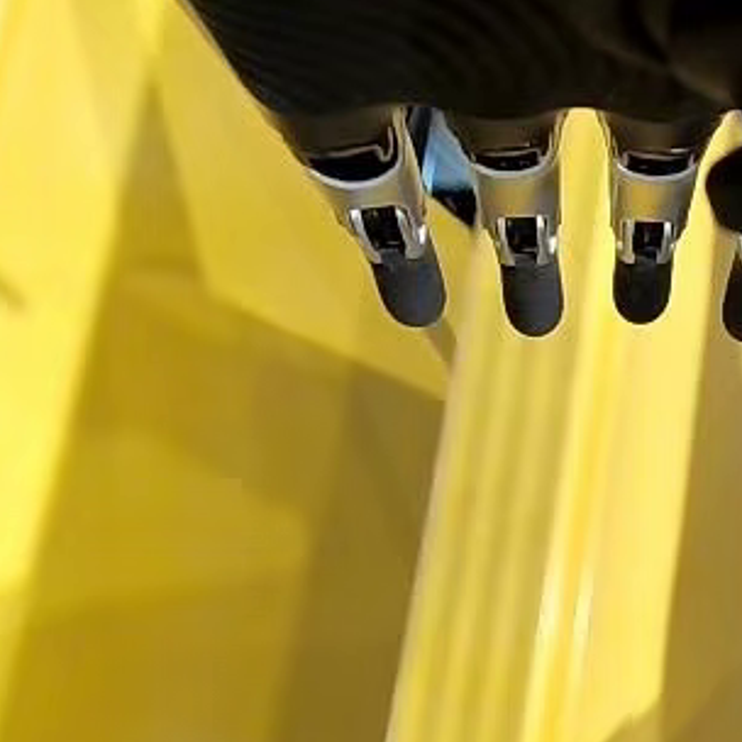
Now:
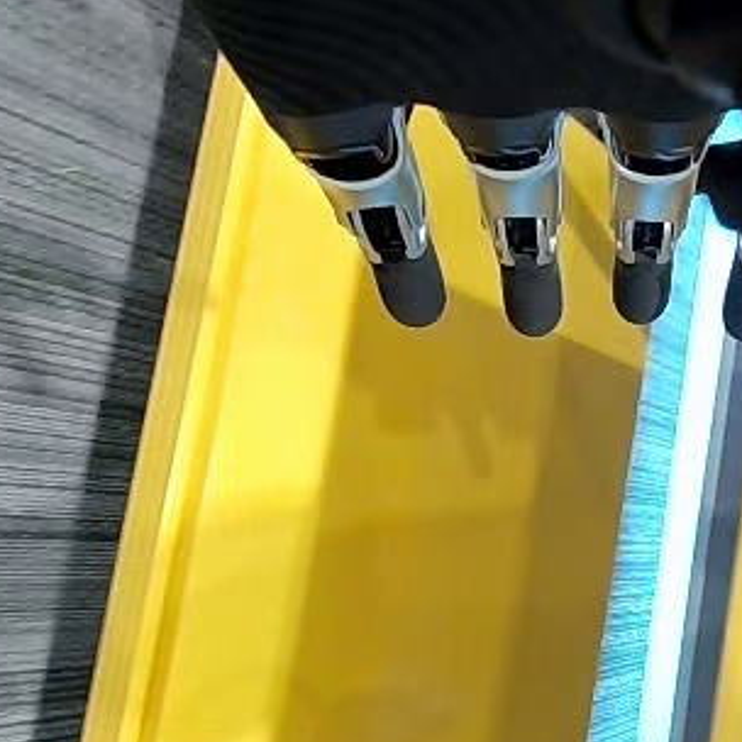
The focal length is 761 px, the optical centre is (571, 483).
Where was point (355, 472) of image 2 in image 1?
[93, 500]
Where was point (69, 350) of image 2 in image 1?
out of view
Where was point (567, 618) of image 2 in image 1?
[354, 661]
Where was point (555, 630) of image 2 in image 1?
[339, 674]
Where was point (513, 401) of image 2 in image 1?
[295, 431]
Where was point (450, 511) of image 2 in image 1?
[214, 546]
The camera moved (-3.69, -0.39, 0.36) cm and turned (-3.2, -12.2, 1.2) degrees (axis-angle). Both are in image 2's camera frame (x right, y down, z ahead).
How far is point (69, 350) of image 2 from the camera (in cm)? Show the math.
Match in image 1: out of view, so can't triangulate
Estimated depth: about 48.1 cm
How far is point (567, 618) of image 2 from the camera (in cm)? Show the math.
Match in image 1: (354, 661)
Lens distortion: small
Corrected for the turn = (354, 661) rotated by (3.2, 12.2, -1.2) degrees = (526, 614)
Shift in x = 526 - 567 = -41 px
Pixels from centre = 526 - 571 = -45 px
Depth = (focal length * move right - pixels from centre * move ahead) / shift = (761 * (-3.69) - (-45) * 0.36) / (-41) = (-2808.09 - (-16.2)) / (-41) = -2791.89 / (-41) = 68.1 cm
